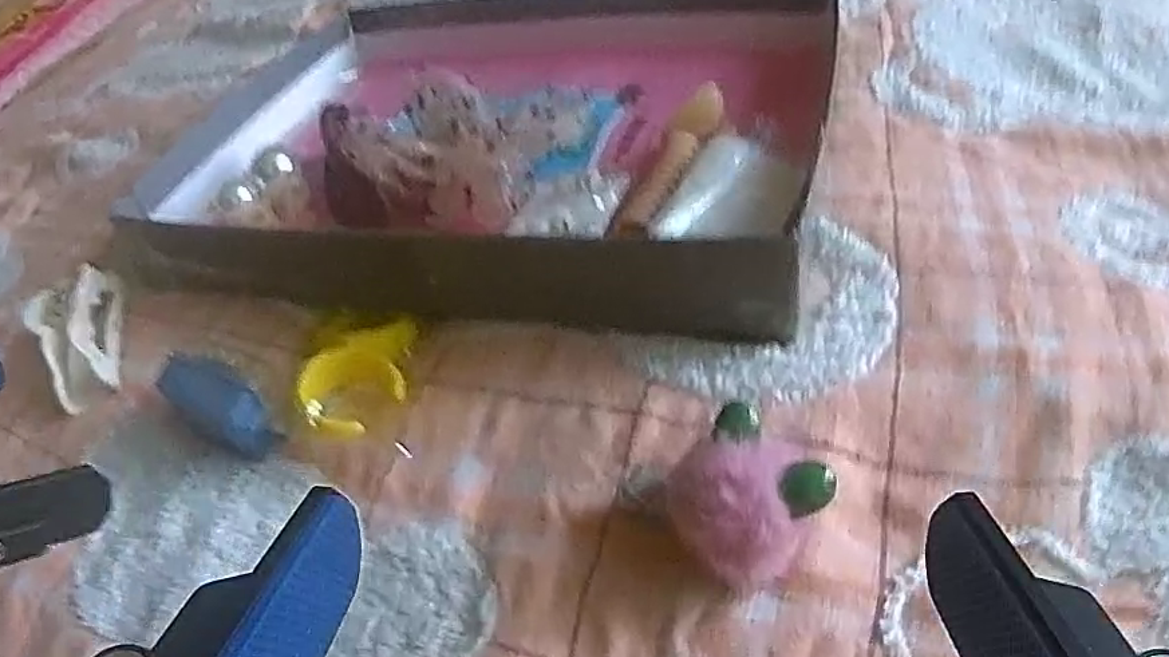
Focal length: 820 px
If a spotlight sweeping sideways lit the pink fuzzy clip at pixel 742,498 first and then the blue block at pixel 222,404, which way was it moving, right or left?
Left.
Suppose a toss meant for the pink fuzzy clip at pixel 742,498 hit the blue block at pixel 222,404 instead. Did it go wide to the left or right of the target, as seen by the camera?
Left.
